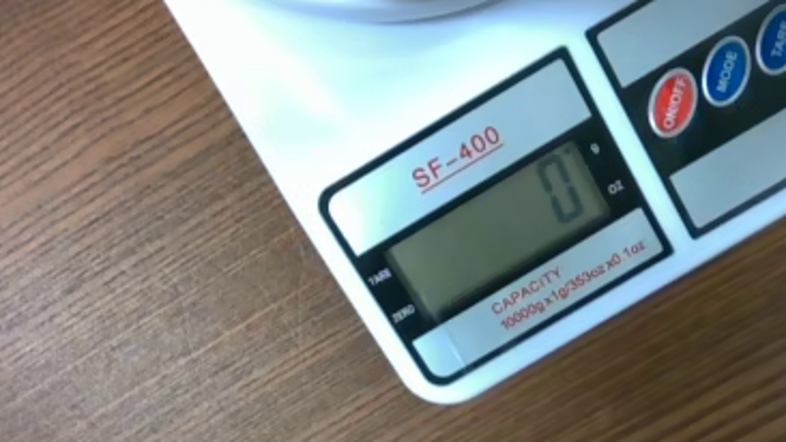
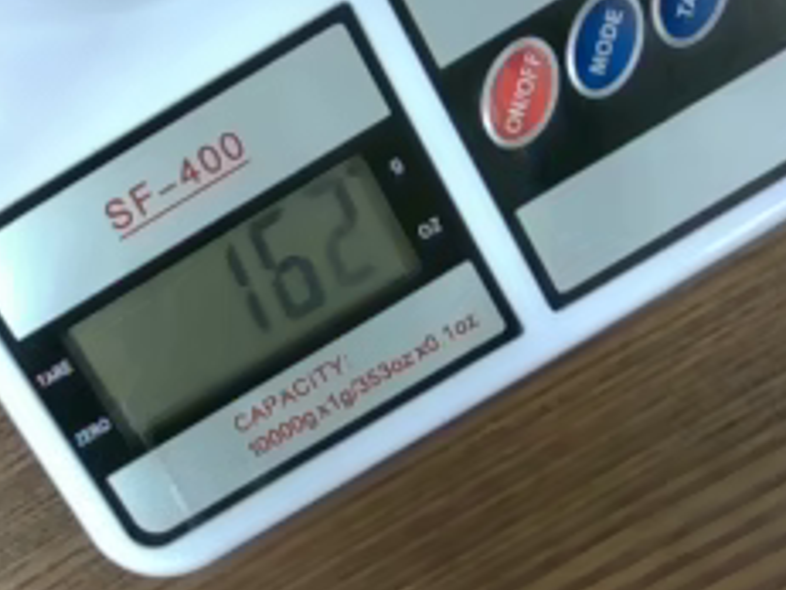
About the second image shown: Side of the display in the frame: left.
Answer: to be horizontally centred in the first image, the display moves left.
